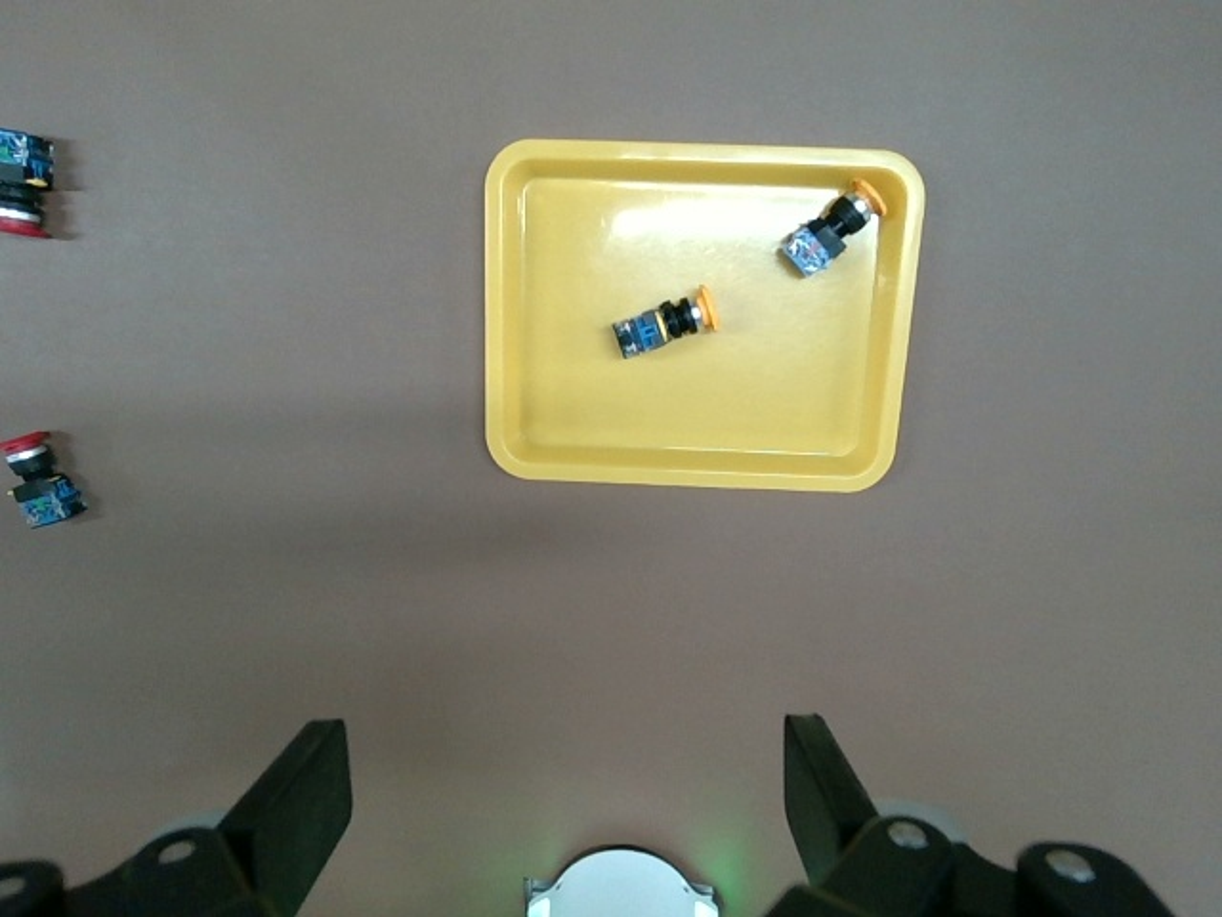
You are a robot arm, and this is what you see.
the yellow tray est. width ... 32.9 cm
